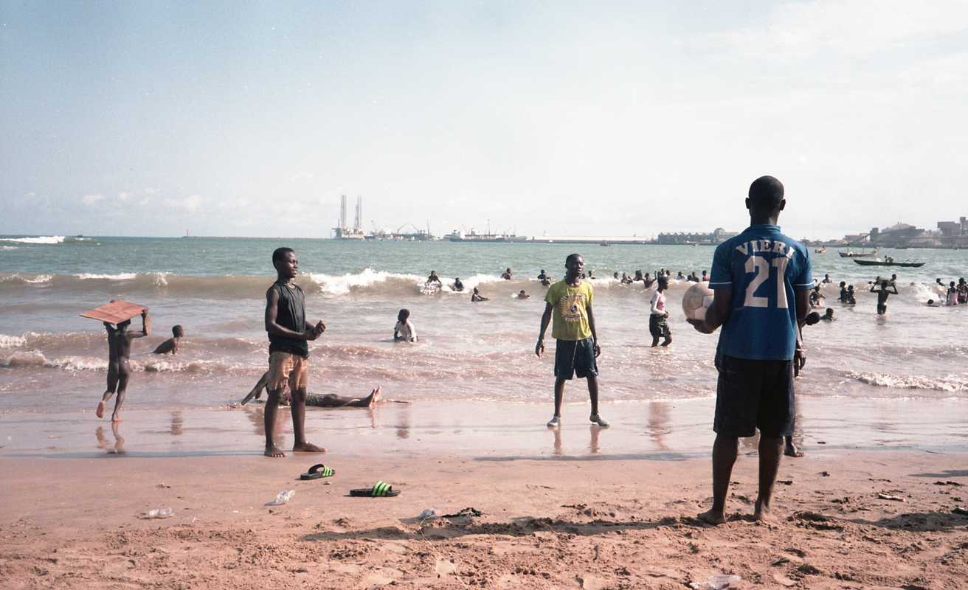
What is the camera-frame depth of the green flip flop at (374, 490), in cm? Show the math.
Opposite edges: (348, 493), (400, 491)
True size parallel to the image plane ~ 36.5 cm
Size in pixels = sqrt((400 - 348)**2 + (493 - 491)**2) = 52 px
Focal length ~ 720 px
Distance = focal length * true size / size in pixels = 720 * 36.5 / 52 = 505.4 cm
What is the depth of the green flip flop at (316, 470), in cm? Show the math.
Opposite edges: (298, 477), (335, 471)
True size parallel to the image plane ~ 29.3 cm
Size in pixels = sqrt((335 - 298)**2 + (477 - 471)**2) = 37 px
Distance = focal length * true size / size in pixels = 720 * 29.3 / 37 = 570.2 cm
